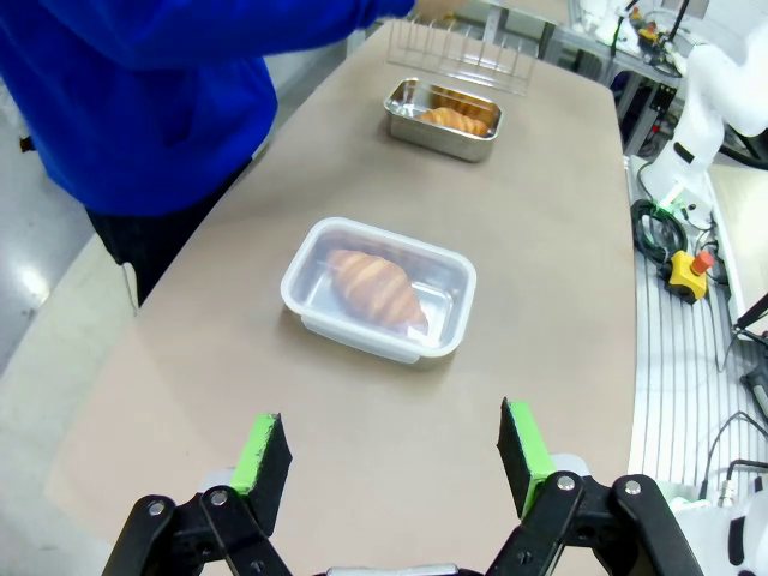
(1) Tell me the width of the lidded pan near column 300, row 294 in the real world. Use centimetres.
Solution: 13.3 cm.
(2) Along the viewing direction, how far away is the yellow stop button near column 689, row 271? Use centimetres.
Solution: 70.7 cm.
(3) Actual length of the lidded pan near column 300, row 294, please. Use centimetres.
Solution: 19.6 cm.
